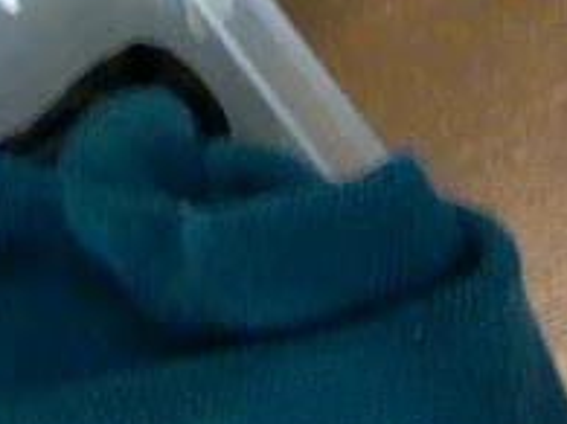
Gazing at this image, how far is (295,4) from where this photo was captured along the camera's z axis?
0.270 metres

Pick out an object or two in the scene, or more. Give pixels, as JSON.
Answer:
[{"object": "teal garment", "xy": [91, 370]}]

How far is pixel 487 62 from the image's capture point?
26.9cm

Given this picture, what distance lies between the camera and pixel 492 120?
26.9 cm

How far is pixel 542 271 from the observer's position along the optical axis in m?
0.268
